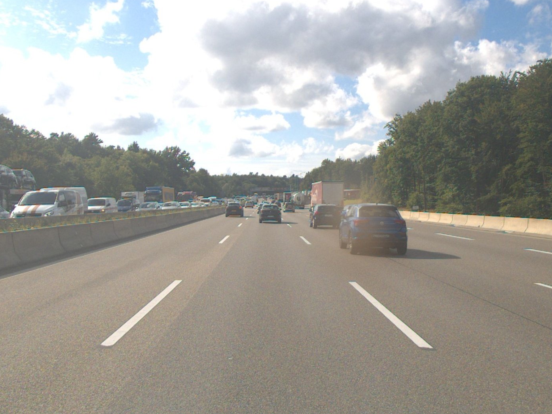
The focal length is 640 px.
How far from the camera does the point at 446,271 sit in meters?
14.9

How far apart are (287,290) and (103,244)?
45.0 ft

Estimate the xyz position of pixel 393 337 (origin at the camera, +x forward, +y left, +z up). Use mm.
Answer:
(7380, -1353, -1442)

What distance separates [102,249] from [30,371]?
51.7ft

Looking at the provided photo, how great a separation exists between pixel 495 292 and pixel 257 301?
433cm

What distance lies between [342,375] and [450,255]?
1445 cm

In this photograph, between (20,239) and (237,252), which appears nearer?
(20,239)

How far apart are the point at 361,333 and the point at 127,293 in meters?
4.93

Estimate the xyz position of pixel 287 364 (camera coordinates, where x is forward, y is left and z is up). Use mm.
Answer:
(6186, -115, -1452)

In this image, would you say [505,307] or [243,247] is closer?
[505,307]

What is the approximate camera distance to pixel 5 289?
1143cm

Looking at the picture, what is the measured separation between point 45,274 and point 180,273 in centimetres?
291

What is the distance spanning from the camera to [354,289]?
459 inches

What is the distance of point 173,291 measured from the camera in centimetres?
1122

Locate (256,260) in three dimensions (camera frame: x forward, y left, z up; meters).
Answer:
(17.43, 0.54, -1.40)

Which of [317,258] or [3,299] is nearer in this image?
[3,299]

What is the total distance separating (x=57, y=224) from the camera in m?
23.0

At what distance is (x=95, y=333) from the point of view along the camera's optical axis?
25.0 feet

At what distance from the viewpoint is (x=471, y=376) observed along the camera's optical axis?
18.8 feet

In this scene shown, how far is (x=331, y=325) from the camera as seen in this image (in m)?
8.24

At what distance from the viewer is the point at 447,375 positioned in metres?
5.88

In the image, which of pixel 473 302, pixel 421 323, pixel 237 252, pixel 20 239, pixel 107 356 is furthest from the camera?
pixel 237 252

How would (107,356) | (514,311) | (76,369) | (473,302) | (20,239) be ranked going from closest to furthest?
1. (76,369)
2. (107,356)
3. (514,311)
4. (473,302)
5. (20,239)
